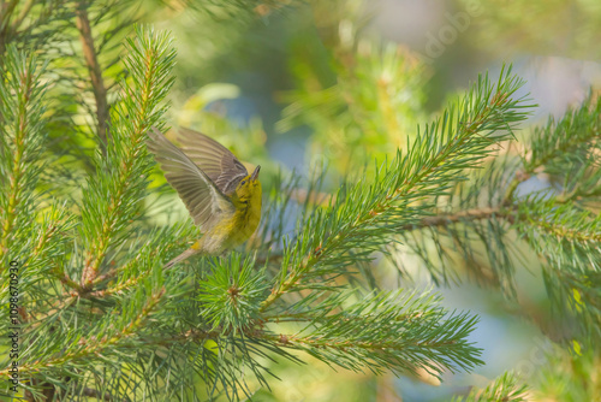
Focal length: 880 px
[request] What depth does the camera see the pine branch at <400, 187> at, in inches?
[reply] Somewhere near 23.8in.
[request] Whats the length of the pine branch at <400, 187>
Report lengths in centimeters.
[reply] I'd guess 23.5cm.
